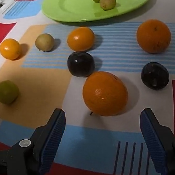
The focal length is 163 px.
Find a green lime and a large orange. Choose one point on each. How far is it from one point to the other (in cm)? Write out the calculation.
Green lime: at (7, 92), depth ≈ 16.0 cm
Large orange: at (105, 93), depth ≈ 12.6 cm
Difference in the image plane ≈ 11.0 cm
Depth difference = 16.0 − 12.6 = 3.4 cm
Total distance = √(difference in the image plane² + depth difference²) = √(11.0² + 3.4²) = 11.5 cm
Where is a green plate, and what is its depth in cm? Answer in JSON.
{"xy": [68, 5], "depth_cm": 29.8}
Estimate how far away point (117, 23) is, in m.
0.24
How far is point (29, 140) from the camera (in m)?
0.07
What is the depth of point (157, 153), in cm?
7.4
